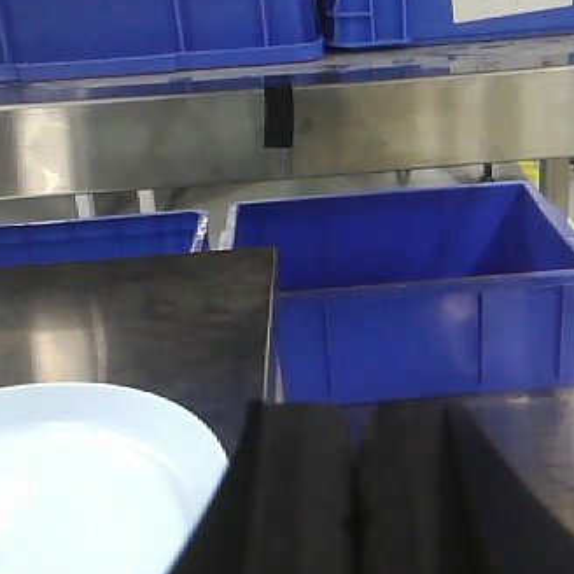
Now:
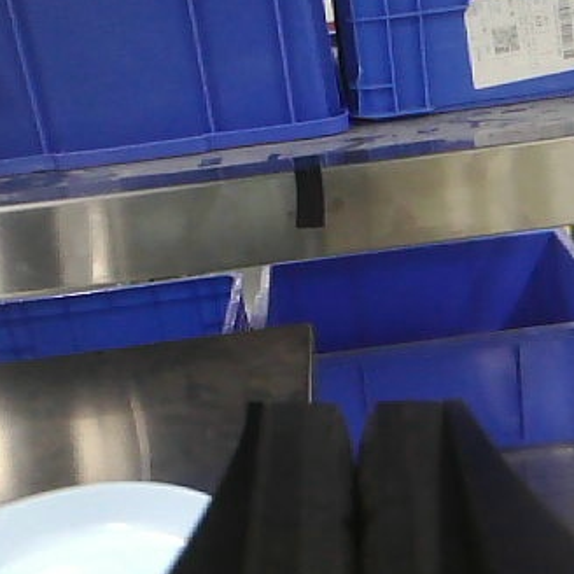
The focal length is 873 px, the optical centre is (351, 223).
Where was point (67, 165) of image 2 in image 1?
[30, 76]
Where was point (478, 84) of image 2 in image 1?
[458, 18]
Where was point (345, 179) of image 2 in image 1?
[316, 99]
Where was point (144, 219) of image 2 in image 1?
[107, 129]
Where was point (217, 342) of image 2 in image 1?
[178, 259]
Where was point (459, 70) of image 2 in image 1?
[439, 2]
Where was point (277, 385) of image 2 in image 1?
[237, 302]
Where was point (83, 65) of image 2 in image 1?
out of view
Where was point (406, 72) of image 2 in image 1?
[385, 1]
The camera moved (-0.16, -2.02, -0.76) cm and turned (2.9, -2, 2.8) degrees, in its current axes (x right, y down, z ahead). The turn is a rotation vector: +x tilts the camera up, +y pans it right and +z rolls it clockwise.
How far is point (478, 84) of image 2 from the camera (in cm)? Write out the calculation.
Same point in image 1: (458, 18)
Lens distortion: small
With the camera's turn undone = (458, 18) rotated by (-2.9, 2, -2.8) degrees = (479, 58)
Shift in y = 58 - 84 = -26 px
Pixels from centre = 58 - 223 = -165 px
Depth = (focal length * move down - pixels from centre * move ahead) / shift = (873 * (-2.02) - (-165) * (-0.76)) / (-26) = (-1763.46 - 125.4) / (-26) = -1888.86 / (-26) = 72.6 cm
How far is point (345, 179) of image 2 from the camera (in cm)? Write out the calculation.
Same point in image 1: (316, 99)
Lens distortion: small
With the camera's turn undone = (316, 99) rotated by (-2.9, 2, -2.8) degrees = (342, 145)
Shift in y = 145 - 179 = -34 px
Pixels from centre = 145 - 223 = -78 px
Depth = (focal length * move down - pixels from centre * move ahead) / shift = (873 * (-2.02) - (-78) * (-0.76)) / (-34) = (-1763.46 - 59.28) / (-34) = -1822.74 / (-34) = 53.6 cm
